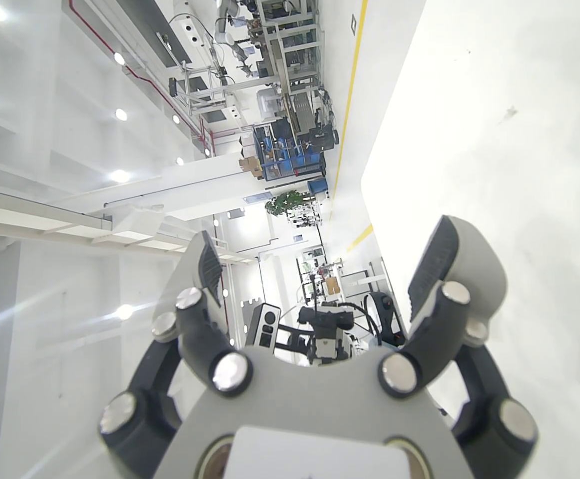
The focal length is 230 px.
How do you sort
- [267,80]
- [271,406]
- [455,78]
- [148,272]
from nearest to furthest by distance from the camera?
1. [271,406]
2. [455,78]
3. [267,80]
4. [148,272]

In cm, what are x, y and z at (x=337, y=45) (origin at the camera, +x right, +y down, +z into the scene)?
(55.7, -229.7, 232.1)

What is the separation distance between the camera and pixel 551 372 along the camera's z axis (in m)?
0.193

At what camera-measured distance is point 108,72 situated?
4.301m

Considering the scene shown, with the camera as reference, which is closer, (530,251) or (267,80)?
(530,251)

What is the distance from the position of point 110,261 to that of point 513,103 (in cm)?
571.6

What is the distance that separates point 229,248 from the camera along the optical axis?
287.58 inches

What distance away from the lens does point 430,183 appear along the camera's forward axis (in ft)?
0.994

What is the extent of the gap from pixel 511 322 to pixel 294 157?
4845 millimetres

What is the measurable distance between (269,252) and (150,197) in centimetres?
328.1

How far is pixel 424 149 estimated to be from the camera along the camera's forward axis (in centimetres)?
29.5

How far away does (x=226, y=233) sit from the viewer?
724.2 cm

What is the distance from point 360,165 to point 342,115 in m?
0.832

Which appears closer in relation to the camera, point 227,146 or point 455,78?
point 455,78

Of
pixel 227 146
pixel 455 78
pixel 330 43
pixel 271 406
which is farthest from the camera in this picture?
pixel 227 146

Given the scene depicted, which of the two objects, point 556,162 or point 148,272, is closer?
point 556,162

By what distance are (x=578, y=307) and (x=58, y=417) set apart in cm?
522.5

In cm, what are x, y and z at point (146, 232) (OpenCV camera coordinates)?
(-270.1, -18.4, 469.7)

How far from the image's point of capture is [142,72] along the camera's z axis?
185.71 inches

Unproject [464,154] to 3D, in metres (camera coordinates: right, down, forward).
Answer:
(0.201, -0.097, 0.221)

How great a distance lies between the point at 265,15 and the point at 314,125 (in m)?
1.625

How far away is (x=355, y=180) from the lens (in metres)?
3.091

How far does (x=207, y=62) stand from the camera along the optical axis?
395.1 centimetres
